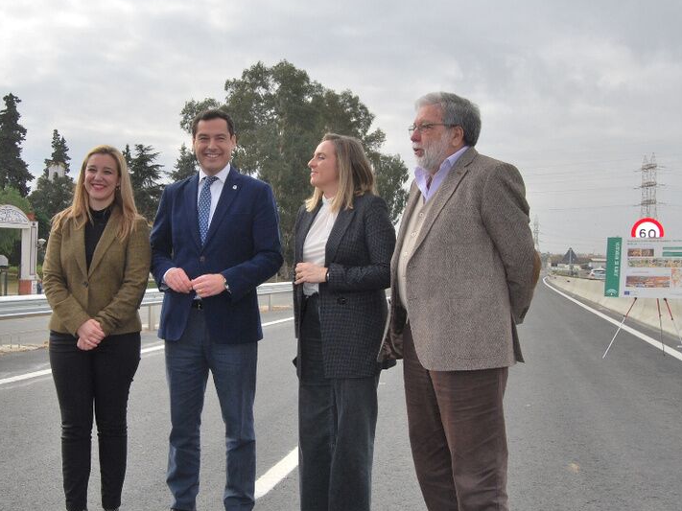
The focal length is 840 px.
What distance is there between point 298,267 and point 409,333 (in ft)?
1.94

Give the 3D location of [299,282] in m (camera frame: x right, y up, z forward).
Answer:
(-0.19, -0.12, 3.92)

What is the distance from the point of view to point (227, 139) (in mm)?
4227

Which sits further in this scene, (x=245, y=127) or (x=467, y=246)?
(x=245, y=127)

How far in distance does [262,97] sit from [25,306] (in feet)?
142

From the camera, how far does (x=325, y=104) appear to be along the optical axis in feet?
183

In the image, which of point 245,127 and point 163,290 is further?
point 245,127

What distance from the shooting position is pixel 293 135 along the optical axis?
170 feet

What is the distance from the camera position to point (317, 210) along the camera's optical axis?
411 cm

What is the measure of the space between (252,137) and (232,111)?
3.10 m

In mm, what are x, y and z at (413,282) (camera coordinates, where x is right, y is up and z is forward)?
(301, -111, 3557)

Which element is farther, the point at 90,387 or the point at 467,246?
the point at 90,387

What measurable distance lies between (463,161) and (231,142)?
4.26 feet

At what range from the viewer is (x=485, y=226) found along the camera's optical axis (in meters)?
3.43

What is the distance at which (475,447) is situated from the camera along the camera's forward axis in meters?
3.41

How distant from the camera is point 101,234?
4148 mm

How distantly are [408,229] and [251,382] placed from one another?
1.13m

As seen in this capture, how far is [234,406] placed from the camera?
4.09m

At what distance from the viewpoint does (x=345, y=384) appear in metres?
3.79

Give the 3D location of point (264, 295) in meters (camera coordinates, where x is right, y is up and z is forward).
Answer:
(-2.28, -1.19, 24.94)

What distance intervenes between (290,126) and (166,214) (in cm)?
4984

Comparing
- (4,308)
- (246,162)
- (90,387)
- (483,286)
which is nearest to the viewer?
(483,286)

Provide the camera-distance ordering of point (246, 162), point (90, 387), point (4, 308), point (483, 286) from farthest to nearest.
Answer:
point (246, 162) > point (4, 308) > point (90, 387) > point (483, 286)
